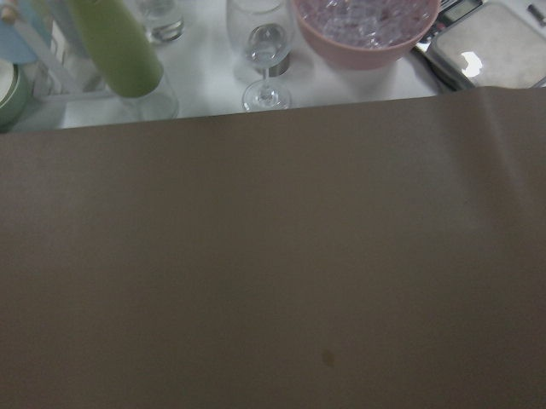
camera depth of the spot at (33, 224): 0.400 metres
extra depth of the spot at (326, 82) over the spot at (52, 239): 0.125 metres
distance between the spot at (33, 224) and the spot at (41, 225): 0.008 metres
the spot at (426, 282) camera range: 0.372 metres
depth reading for the spot at (532, 102): 0.413 metres
